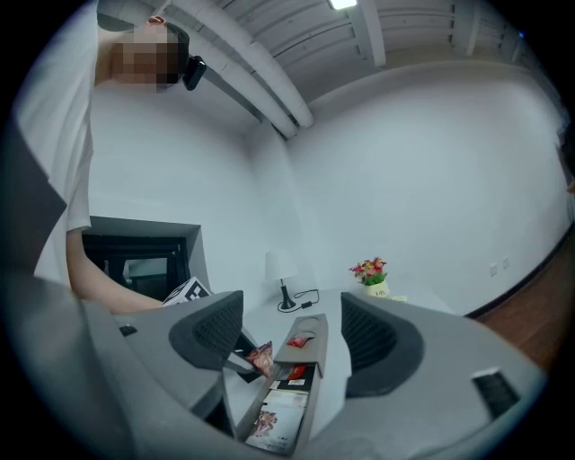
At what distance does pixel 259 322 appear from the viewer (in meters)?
0.62

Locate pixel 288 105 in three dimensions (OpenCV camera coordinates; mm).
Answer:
(3, -1170, 1025)

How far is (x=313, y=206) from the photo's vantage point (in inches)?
47.77

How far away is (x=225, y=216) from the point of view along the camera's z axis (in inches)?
36.38

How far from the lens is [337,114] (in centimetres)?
111.8

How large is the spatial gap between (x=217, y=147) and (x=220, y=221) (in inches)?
29.00

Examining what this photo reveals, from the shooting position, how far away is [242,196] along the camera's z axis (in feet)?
3.74

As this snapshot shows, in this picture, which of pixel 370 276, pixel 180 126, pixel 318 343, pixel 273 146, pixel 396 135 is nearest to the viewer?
pixel 318 343

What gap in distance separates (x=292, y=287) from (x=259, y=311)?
348 mm

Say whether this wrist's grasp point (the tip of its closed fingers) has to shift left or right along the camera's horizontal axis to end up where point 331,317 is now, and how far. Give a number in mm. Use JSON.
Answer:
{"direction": "right", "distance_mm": 192}

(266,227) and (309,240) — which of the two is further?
(266,227)

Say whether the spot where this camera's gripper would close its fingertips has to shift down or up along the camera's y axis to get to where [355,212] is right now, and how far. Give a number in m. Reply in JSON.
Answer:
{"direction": "up", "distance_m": 0.184}

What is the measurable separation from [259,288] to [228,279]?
11.13 inches

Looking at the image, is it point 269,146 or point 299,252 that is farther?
point 269,146

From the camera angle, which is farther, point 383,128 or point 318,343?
point 383,128

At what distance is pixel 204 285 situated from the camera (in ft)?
2.25

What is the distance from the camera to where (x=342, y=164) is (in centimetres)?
110.2

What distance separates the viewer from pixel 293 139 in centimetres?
137.7

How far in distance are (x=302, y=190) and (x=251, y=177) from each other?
55.4 centimetres

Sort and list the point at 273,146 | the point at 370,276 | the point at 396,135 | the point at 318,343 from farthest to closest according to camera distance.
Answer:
the point at 273,146 → the point at 396,135 → the point at 370,276 → the point at 318,343

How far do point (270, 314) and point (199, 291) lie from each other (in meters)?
0.66

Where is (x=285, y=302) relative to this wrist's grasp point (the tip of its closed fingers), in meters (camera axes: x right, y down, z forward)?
(-0.013, 0.405, 0.669)

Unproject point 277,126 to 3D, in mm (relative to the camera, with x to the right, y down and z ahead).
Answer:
(-124, -1111, 1262)

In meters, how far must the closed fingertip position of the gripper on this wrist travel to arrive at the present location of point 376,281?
0.63

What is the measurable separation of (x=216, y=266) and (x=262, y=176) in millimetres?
968

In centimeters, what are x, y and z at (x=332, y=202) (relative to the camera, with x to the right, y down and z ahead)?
(38.6, -22.5, 113.4)

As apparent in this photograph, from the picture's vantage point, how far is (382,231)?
928mm
